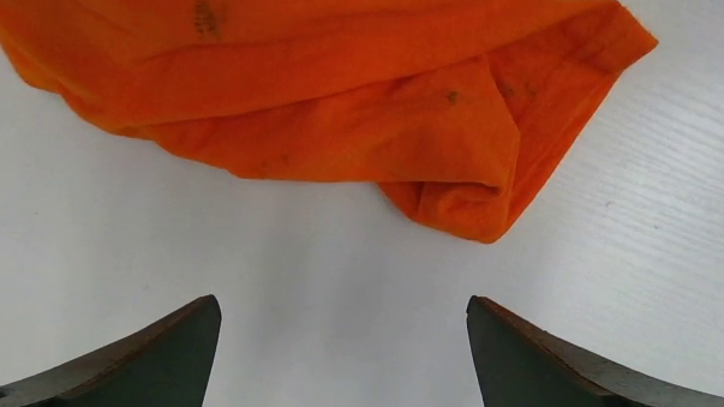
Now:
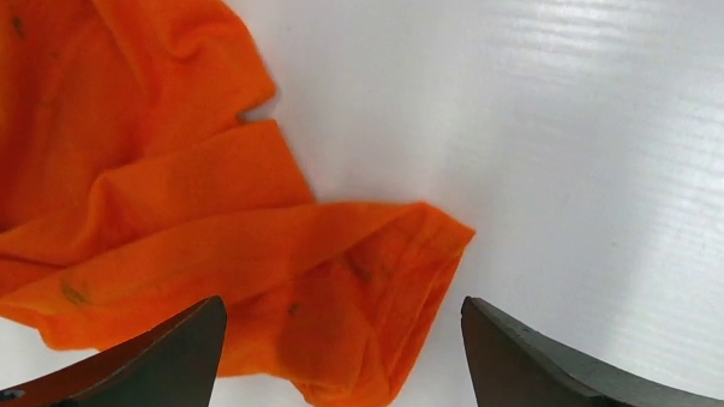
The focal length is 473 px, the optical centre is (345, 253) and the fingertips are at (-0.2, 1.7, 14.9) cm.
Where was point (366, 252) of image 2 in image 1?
[512, 63]
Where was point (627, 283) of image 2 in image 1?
out of view
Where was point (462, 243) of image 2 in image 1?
[634, 58]
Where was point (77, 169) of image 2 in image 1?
out of view
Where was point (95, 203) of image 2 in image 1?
out of view
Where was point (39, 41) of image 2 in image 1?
out of view
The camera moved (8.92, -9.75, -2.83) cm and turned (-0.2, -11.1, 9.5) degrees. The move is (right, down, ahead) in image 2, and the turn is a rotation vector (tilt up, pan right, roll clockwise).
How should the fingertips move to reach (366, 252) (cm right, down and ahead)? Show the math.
Match in image 1: (512, 63)
Lens distortion: small
With the camera's turn undone = (512, 63) rotated by (0.2, 11.1, -9.5) degrees = (585, 9)
Disparity in y = 9 - 252 = -243 px
Pixels from centre = 9 - 253 = -244 px
Depth = (focal length × move down - pixels from centre × move ahead) / disparity = (473 × (-9.75) - (-244) × (-2.83)) / (-243) = (-4611.75 - 690.52) / (-243) = -5302.27 / (-243) = 21.8 cm
Right of the camera = (x - centre x) × depth / focal length = (366 - 345) × 21.8 / 473 = 1.0 cm
Down from the camera = (y - centre y) × depth / focal length = (252 - 253) × 21.8 / 473 = 0.0 cm
Offset = (right, down, depth) - fingertips = (1.0, 0.0, 21.8) - (-0.2, 1.7, 14.9) = (1.2, -1.7, 6.9) cm
Between the fingers? no
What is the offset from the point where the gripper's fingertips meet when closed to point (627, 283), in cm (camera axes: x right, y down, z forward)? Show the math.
Match in image 1: out of view, so can't triangulate
Depth ≈ 18.8 cm
Right of the camera = (x - centre x) × depth / focal length = (627 - 345) × 18.8 / 473 = 11.2 cm
Down from the camera = (y - centre y) × depth / focal length = (283 - 253) × 18.8 / 473 = 1.2 cm
Offset = (right, down, depth) - fingertips = (11.2, 1.2, 18.8) - (-0.2, 1.7, 14.9) = (11.4, -0.5, 3.9) cm
Between the fingers? no
